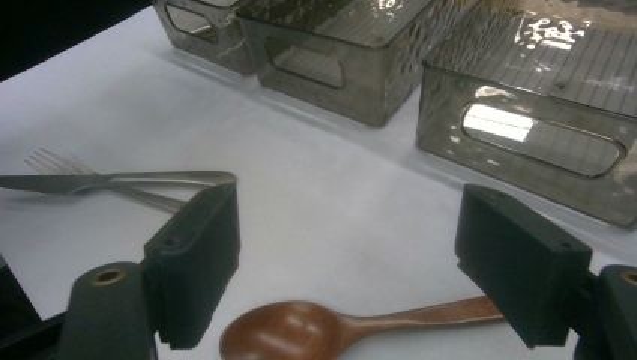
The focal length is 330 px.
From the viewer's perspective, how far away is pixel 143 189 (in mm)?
274

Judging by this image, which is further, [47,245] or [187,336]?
[47,245]

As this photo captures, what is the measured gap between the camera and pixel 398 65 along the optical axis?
255 millimetres

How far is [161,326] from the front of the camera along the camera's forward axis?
0.223 ft

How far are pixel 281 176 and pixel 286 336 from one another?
0.128 meters

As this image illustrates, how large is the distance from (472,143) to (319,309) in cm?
15.1

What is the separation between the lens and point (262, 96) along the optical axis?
336 millimetres

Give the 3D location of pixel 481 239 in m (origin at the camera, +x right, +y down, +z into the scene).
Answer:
(0.045, 0.016, 0.090)

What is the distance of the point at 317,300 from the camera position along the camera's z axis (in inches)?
7.87

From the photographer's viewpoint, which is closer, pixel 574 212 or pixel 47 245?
pixel 574 212

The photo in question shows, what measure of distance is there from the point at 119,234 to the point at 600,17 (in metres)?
0.497

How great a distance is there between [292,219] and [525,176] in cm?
16.1

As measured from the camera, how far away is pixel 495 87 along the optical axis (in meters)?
0.187

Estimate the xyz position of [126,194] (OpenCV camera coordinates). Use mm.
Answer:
(-160, 12, 273)

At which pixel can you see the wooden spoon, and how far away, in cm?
[338,327], 17.5 cm

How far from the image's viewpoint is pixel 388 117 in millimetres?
284

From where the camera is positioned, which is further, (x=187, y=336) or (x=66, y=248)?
(x=66, y=248)

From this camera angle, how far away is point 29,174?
1.002ft
